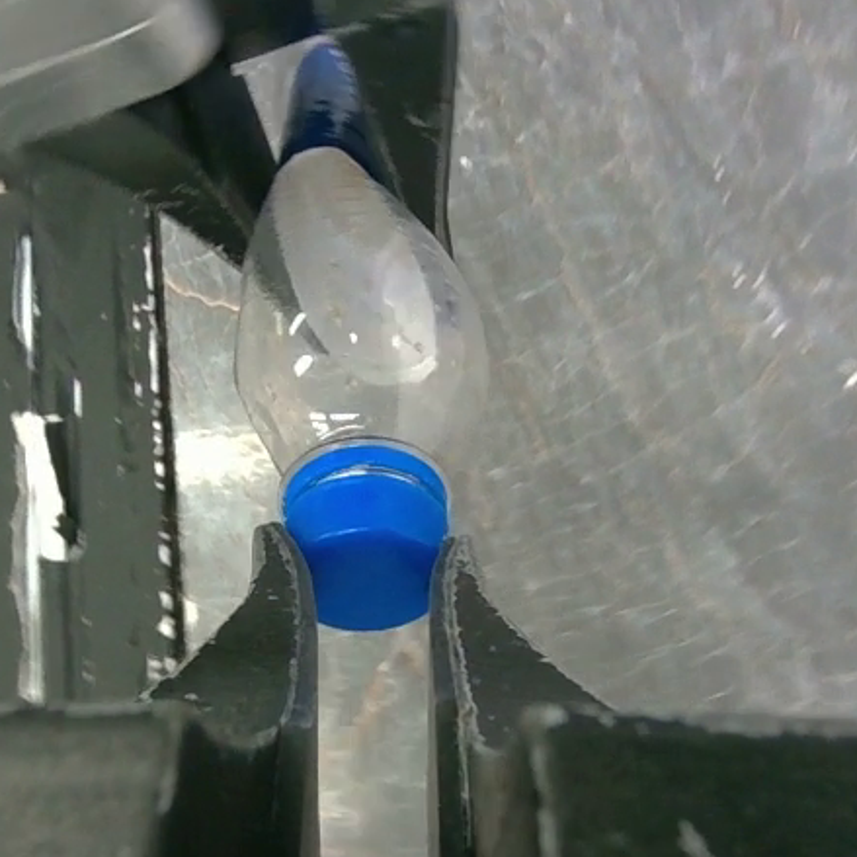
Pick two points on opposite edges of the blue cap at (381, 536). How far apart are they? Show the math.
True size ≈ 2.6 cm
Endpoints: (291, 536), (446, 536)
Apparent size = 446 - 291 = 155 px
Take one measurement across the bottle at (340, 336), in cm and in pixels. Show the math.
True size ≈ 5.2 cm
Endpoints: (236, 372), (469, 293)
Apparent size = √((469 - 236)² + (372 - 293)²) = 246 px
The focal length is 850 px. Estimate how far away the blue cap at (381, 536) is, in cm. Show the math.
Depth = focal length · true size / apparent size = 850 · 2.6 / 155 = 14.3 cm
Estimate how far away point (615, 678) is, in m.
0.374
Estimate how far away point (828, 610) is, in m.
0.380
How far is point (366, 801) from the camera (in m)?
0.082
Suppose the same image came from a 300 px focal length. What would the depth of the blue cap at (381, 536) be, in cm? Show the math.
Depth = focal length · true size / apparent size = 300 · 2.6 / 155 = 5.0 cm
